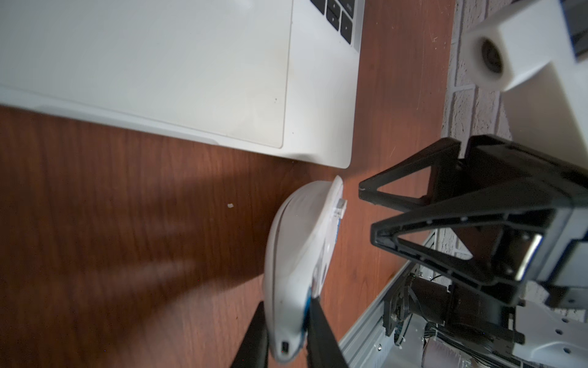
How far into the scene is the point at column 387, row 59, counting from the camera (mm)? About 246 mm from the camera.
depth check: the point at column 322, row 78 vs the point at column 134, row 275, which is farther The farther one is the point at column 322, row 78.
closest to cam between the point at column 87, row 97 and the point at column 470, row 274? The point at column 87, row 97 is closest.
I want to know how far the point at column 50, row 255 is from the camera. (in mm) About 68 mm from the camera.
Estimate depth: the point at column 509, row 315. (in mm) I'd say 290 mm.
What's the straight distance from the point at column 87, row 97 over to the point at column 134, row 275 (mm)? Approximately 64 mm.
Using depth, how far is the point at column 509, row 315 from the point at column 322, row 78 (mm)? That's roughly 401 mm.
